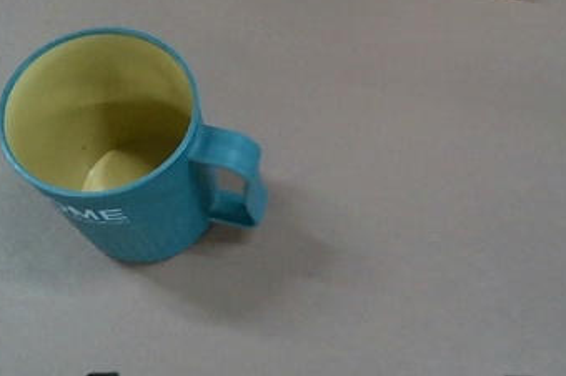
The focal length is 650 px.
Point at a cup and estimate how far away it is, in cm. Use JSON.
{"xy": [102, 128], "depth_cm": 34.2}
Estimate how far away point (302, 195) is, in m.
0.361
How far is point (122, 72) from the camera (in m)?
0.311
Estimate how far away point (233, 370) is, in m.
0.318
